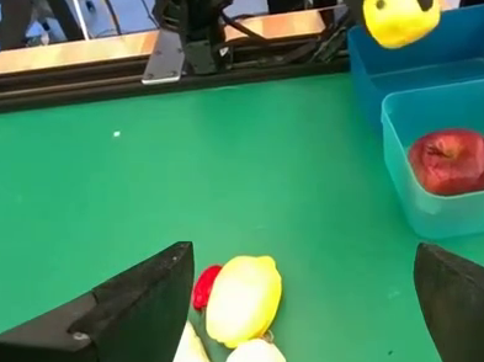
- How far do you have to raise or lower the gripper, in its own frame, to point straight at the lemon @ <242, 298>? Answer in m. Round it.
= down: 0.11
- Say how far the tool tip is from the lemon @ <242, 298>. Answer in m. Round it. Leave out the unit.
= 0.18
